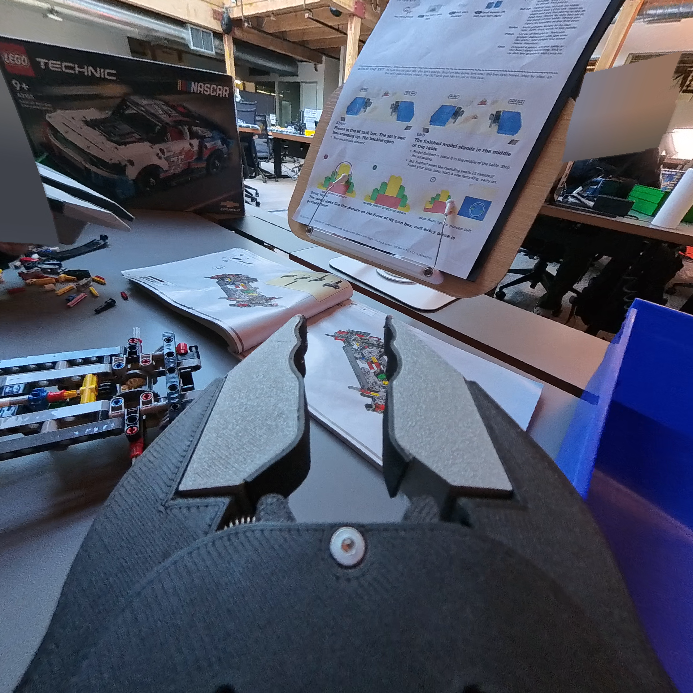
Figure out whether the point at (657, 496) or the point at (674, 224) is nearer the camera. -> point at (657, 496)
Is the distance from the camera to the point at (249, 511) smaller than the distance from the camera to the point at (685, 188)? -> yes
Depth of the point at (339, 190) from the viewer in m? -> 0.425
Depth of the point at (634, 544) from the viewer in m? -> 0.191
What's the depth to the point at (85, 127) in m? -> 0.575
